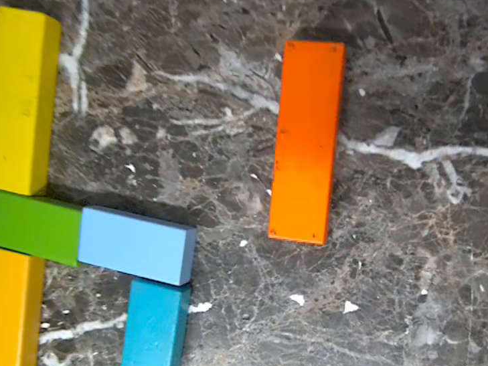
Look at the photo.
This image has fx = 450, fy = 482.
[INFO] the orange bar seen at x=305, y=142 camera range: 22.0 cm
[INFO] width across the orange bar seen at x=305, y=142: 3.0 cm
